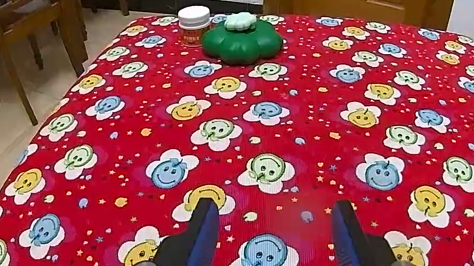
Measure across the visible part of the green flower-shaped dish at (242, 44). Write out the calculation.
Physical size ≈ 9.4 cm
Opposite edges: (202, 46), (282, 40)
Size in pixels = √((282 − 202)² + (46 − 40)²) = 80 px
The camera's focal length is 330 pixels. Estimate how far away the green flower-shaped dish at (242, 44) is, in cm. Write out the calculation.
Distance = focal length × physical size ÷ size in pixels = 330 × 9.4 ÷ 80 = 38.8 cm
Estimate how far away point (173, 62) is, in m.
0.368
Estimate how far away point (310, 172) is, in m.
0.243
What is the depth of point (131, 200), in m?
0.215
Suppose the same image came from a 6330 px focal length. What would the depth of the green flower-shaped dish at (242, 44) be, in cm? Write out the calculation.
Distance = focal length × physical size ÷ size in pixels = 6330 × 9.4 ÷ 80 = 743.8 cm
